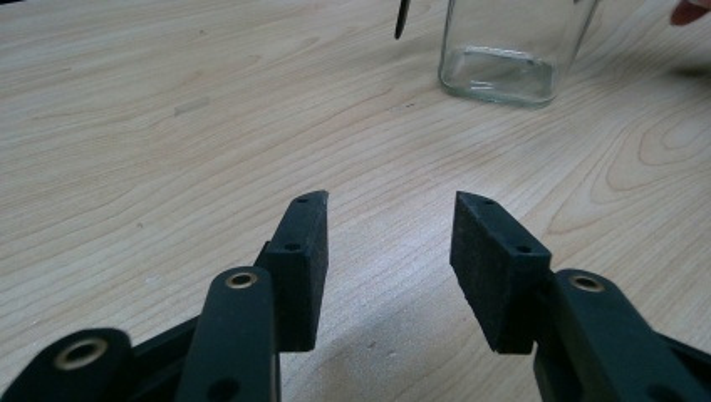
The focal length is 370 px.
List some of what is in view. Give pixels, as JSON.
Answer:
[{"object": "jar", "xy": [507, 57]}]

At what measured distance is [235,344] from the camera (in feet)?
0.181
